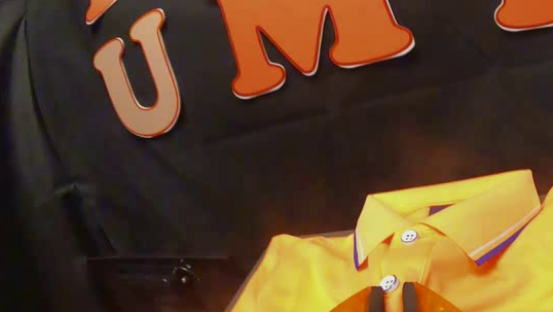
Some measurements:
I'd like to know the distance between point (146, 69) and point (550, 145). I need it in cm. Return JSON.
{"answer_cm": 96.9}
Is point (158, 183) more distant from the camera than 200 cm? Return JSON.
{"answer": false}
If I'm looking through this camera, how far away is point (395, 14)? I need it in cm. Return JSON.
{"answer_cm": 54.9}
Which is the more distant of point (550, 145) and point (142, 127)? Return JSON.
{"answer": "point (142, 127)"}
Find the distance between point (146, 69) and the camera. I need it in cm. Return JSON.
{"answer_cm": 81.0}
Please tell me the depth of point (377, 117) as seen from the camera. I need it in cm. Return JSON.
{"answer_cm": 63.2}
What is the distance between the camera and point (384, 3)? I need it in cm. Return JSON.
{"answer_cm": 54.7}
